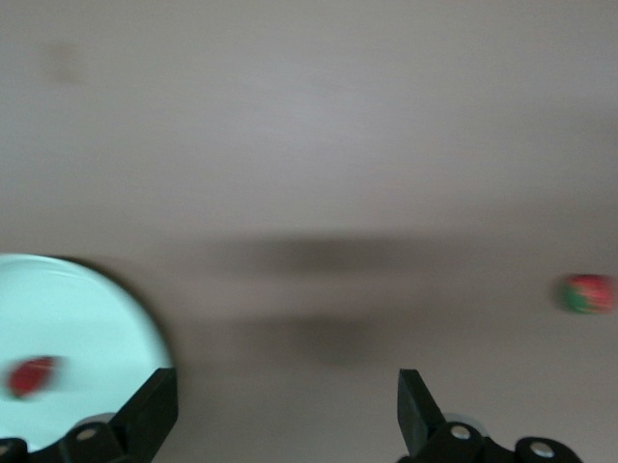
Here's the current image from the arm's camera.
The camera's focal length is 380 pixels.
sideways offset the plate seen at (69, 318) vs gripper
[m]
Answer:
left: 0.188 m
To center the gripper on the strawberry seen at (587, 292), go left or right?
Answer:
right
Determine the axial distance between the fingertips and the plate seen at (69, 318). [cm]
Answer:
about 13.7 cm
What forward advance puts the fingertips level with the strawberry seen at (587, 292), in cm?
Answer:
about 13.4 cm
